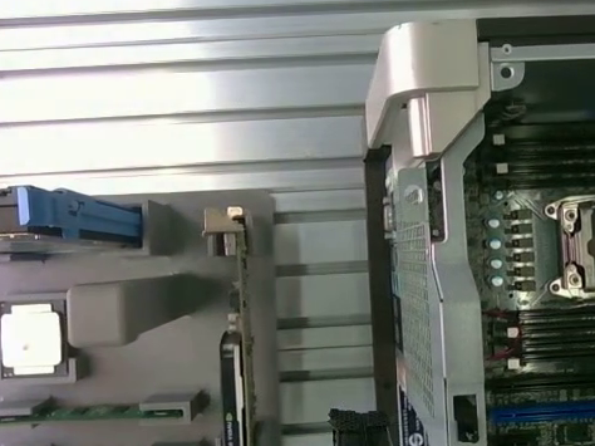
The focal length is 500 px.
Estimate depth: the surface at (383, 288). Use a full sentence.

Relative to the camera, the surface at (383, 288) sits at a depth of 35.1 cm.

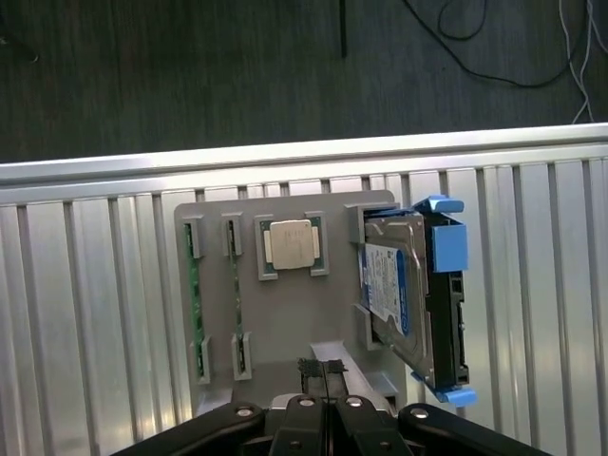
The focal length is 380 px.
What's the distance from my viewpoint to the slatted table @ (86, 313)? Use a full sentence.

Relative to the camera, the slatted table @ (86, 313) sits at a depth of 34.2 cm.

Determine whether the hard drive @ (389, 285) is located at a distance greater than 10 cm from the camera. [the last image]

yes

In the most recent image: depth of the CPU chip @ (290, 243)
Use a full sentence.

From the lens, the CPU chip @ (290, 243) is about 33.9 cm away.

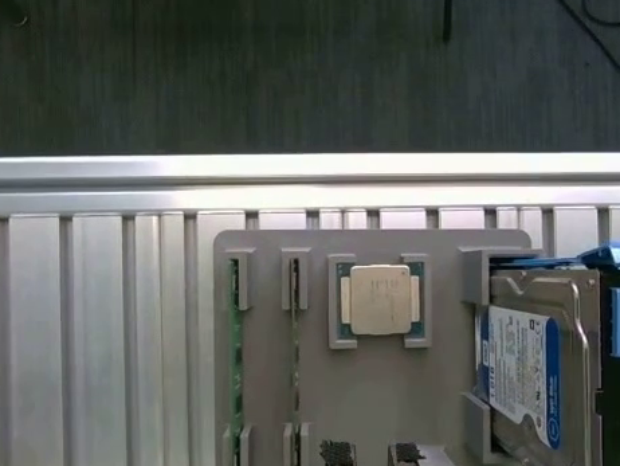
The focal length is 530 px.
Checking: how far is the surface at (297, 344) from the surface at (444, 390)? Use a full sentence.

The estimated distance from the surface at (444, 390) to the surface at (297, 344) is 10.1 cm.

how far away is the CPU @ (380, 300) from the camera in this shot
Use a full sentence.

The distance between the lens and the CPU @ (380, 300) is 32.5 cm.

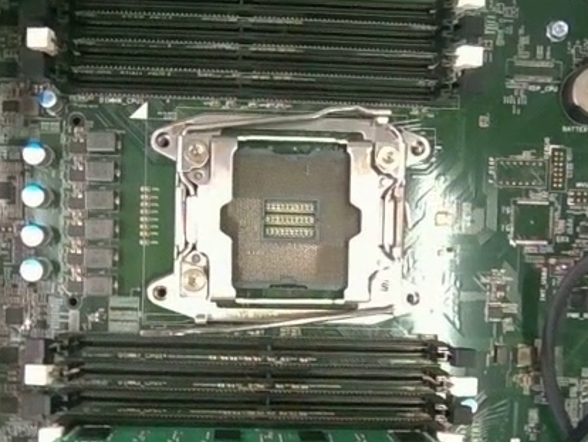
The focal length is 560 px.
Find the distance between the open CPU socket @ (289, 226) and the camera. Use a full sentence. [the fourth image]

The open CPU socket @ (289, 226) has a depth from the camera of 20.8 cm.

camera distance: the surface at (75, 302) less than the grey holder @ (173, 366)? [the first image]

yes

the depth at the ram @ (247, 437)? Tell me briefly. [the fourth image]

The ram @ (247, 437) sits 18.8 cm from the camera.

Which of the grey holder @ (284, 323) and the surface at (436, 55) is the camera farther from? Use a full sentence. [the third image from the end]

Between the grey holder @ (284, 323) and the surface at (436, 55), the greater distance from the camera belongs to the surface at (436, 55).

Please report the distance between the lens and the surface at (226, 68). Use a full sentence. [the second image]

Looking through the camera, the surface at (226, 68) is about 117.0 cm away.

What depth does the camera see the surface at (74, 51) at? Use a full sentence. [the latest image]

The distance between the lens and the surface at (74, 51) is 20.1 cm.

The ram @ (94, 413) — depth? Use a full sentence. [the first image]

The z-distance from the camera to the ram @ (94, 413) is 35.2 cm.

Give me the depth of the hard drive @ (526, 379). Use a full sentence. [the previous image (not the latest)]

From where the picture was taken, the hard drive @ (526, 379) is about 25.1 cm away.

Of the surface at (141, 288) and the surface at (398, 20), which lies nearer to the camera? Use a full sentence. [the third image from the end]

Of the surface at (141, 288) and the surface at (398, 20), the camera is closer to the surface at (141, 288).

